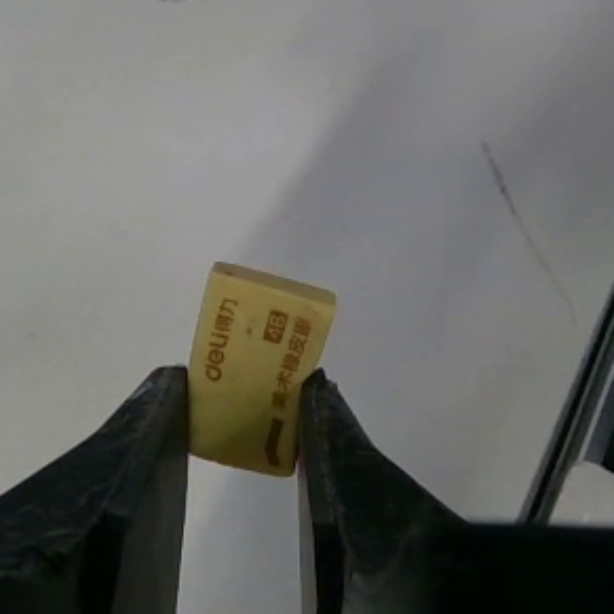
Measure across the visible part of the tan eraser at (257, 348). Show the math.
Real size: about 3.5 cm
Edges: (228, 465), (276, 277)
Size in pixels = sqrt((276 - 228)^2 + (465 - 277)^2) = 194 px
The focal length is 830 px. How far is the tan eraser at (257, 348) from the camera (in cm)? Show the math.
Distance = focal length * real size / size in pixels = 830 * 3.5 / 194 = 15.0 cm
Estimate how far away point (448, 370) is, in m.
0.349
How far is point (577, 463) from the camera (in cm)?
33.5
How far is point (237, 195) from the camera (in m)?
0.366
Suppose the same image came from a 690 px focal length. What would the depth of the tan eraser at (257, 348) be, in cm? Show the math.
Distance = focal length * real size / size in pixels = 690 * 3.5 / 194 = 12.4 cm
